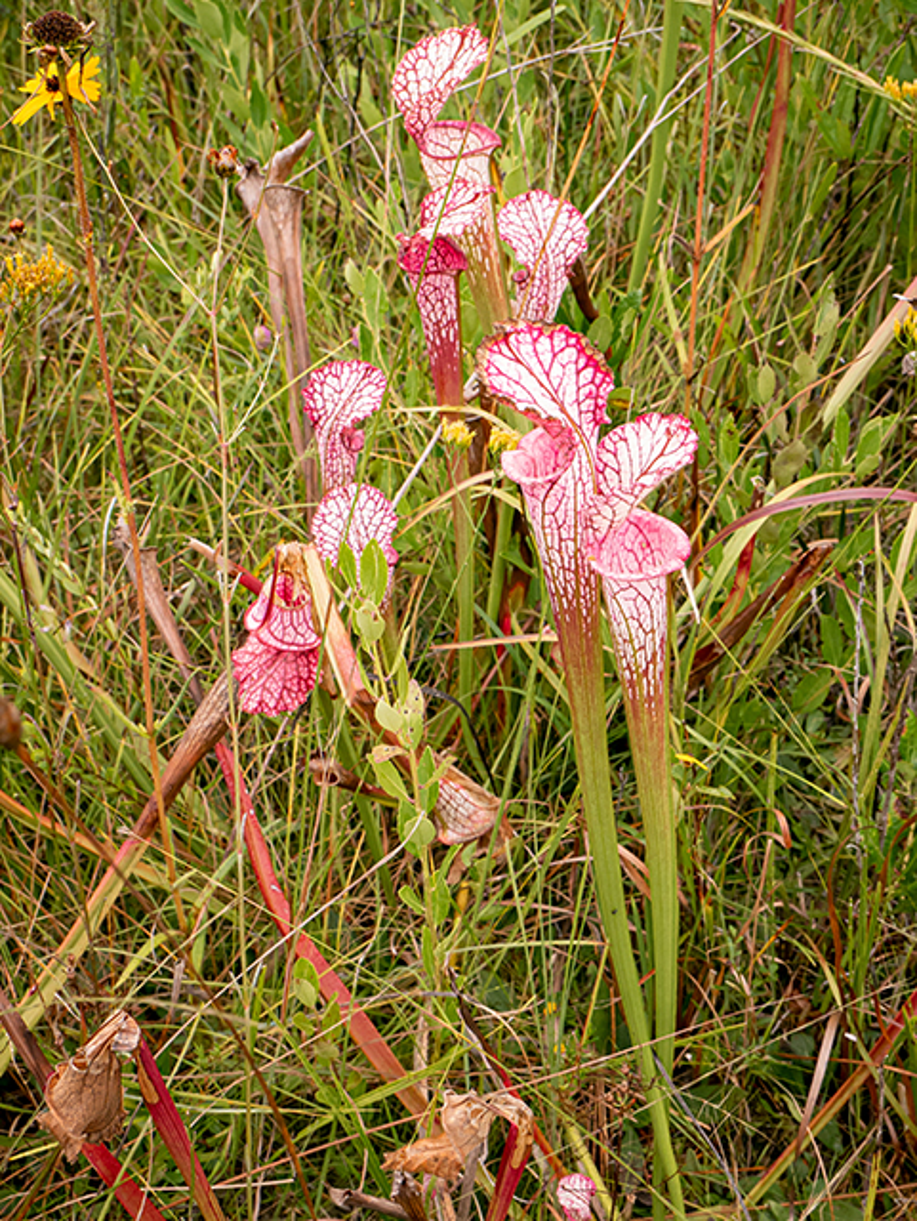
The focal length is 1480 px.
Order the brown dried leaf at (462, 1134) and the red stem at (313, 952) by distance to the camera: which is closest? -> brown dried leaf
